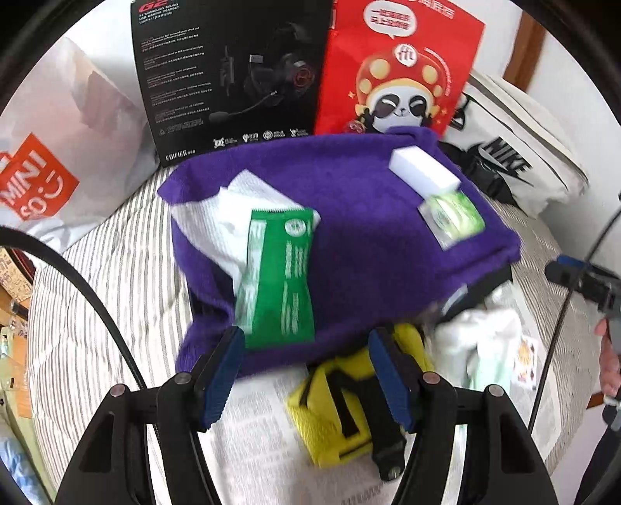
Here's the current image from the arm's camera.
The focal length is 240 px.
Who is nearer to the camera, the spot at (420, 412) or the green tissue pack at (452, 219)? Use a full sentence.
Of the spot at (420, 412) and the green tissue pack at (452, 219), the camera is closer to the spot at (420, 412).

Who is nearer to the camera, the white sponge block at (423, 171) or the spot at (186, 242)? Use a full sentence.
Of the white sponge block at (423, 171) and the spot at (186, 242), the camera is closer to the spot at (186, 242).

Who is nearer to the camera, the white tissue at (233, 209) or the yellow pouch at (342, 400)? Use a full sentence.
Of the white tissue at (233, 209) and the yellow pouch at (342, 400), the camera is closer to the yellow pouch.

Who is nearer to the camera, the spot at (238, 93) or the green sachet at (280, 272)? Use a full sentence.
Of the spot at (238, 93) and the green sachet at (280, 272), the camera is closer to the green sachet at (280, 272).

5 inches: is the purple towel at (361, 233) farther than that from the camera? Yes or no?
yes

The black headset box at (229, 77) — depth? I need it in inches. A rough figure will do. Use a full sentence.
The black headset box at (229, 77) has a depth from the camera of 7 inches.

